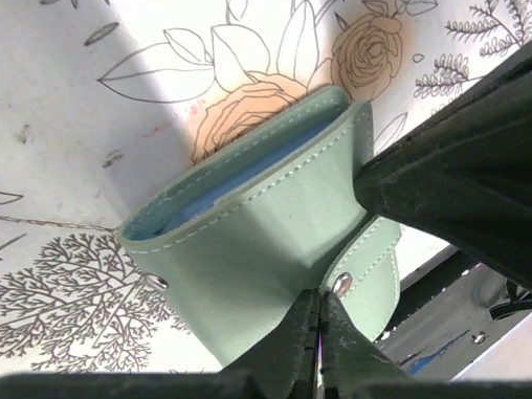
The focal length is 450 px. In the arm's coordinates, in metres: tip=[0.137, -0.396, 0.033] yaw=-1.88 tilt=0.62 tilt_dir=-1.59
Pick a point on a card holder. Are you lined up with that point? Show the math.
Card holder: pixel (256, 231)
Going straight down, the gripper lands at: (285, 263)
Offset right in the image ~ -0.017 m
Offset up in the image ~ 0.033 m
Image right, in the arm's axes = (cos(yaw), sin(yaw)) = (cos(-1.88), sin(-1.88)) = (-0.304, -0.953)
Image up, in the arm's axes = (-sin(yaw), cos(yaw)) = (0.953, -0.304)
Move = offset right * image right + offset up * image up = -0.017 * (-0.304, -0.953) + 0.033 * (0.953, -0.304) = (0.037, 0.006) m
Target = tip + move = (0.137, -0.396) + (0.037, 0.006) = (0.174, -0.390) m
Length of the move = sqrt(0.037**2 + 0.006**2) = 0.037 m
Lined up (within 0.02 m)? 0.037 >= 0.02, so no
